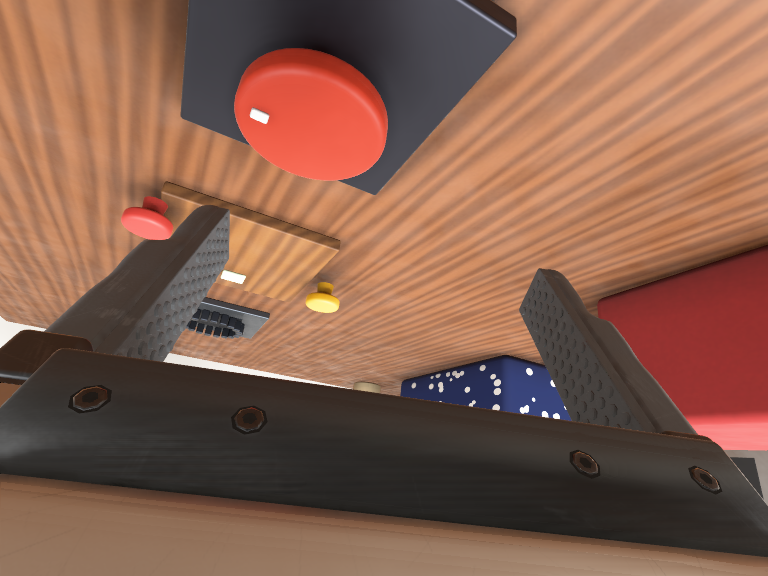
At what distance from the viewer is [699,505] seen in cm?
6.2

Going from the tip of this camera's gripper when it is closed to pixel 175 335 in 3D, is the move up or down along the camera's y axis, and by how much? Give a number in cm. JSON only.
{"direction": "down", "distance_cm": 2.2}

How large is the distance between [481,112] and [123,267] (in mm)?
200

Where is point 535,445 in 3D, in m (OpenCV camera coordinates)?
(0.024, 0.024, 0.065)

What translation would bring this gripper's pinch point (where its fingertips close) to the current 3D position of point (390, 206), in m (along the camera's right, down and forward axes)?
(0.005, -0.055, 0.174)

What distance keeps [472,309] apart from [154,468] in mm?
475

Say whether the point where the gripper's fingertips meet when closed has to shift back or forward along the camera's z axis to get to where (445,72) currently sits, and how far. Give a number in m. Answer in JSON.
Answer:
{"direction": "forward", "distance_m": 0.045}

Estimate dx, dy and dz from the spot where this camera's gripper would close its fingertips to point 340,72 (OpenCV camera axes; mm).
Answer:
(-18, -79, 18)

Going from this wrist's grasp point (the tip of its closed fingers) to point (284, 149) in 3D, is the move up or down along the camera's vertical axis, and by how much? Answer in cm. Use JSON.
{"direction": "up", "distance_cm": 6.0}

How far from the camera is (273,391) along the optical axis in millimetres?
63

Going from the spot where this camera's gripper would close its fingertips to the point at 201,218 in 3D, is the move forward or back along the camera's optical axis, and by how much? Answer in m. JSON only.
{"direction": "back", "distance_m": 0.024}

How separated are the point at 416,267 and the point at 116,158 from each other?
0.266 meters

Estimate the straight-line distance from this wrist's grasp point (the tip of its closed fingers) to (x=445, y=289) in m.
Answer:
0.315

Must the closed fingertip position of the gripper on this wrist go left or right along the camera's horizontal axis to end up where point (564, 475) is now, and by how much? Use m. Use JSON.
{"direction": "right", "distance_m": 0.026}

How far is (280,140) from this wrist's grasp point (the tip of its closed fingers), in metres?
0.096

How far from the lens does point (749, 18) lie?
174 mm

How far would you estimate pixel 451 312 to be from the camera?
20.56 inches

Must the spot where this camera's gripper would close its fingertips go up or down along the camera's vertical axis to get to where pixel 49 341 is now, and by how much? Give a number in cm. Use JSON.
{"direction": "down", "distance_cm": 1.9}

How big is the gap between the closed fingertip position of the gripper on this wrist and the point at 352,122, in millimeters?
76

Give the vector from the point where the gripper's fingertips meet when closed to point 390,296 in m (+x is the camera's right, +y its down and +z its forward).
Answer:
(0.007, 0.019, 0.343)
